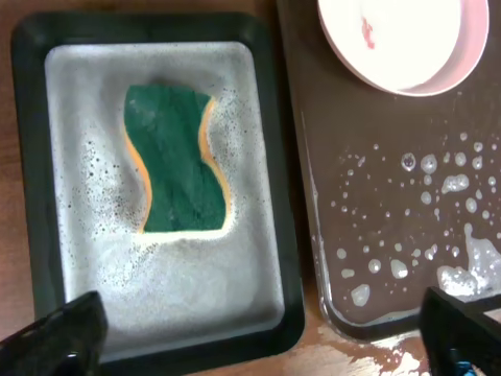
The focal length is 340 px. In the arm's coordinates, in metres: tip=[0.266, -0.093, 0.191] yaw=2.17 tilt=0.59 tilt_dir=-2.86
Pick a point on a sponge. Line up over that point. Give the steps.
Sponge: at (167, 110)
Where the gripper would land: (215, 251)
Offset right in the picture ≈ -0.042 m
Offset up in the picture ≈ 0.111 m
Picture right, in the arm's axes = (cos(yaw), sin(yaw)) = (cos(2.17), sin(2.17)) = (-0.564, 0.826)
Picture up, in the arm's axes = (-sin(yaw), cos(yaw)) = (-0.826, -0.564)
Move = offset right × picture right + offset up × picture up = -0.042 × (-0.564, 0.826) + 0.111 × (-0.826, -0.564) = (-0.068, -0.097) m
Goal = tip + move = (0.266, -0.093) + (-0.068, -0.097) = (0.198, -0.190) m
Length of the move = √((-0.068)² + (-0.097)²) = 0.118 m
Already lined up (within 0.02 m)? 0.118 ≥ 0.02, so no
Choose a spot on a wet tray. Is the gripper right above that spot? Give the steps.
Wet tray: at (436, 183)
Where the gripper would land: (215, 251)
Offset right in the picture ≈ 0.222 m
Offset up in the picture ≈ 0.066 m
Picture right, in the arm's axes = (cos(yaw), sin(yaw)) = (cos(2.17), sin(2.17)) = (-0.564, 0.826)
Picture up, in the arm's axes = (-sin(yaw), cos(yaw)) = (-0.826, -0.564)
Move = offset right × picture right + offset up × picture up = 0.222 × (-0.564, 0.826) + 0.066 × (-0.826, -0.564) = (-0.180, 0.146) m
Goal = tip + move = (0.266, -0.093) + (-0.180, 0.146) = (0.086, 0.053) m
Length of the move = √((-0.180)² + 0.146²) = 0.232 m
Lined up (within 0.02 m)? 0.232 ≥ 0.02, so no
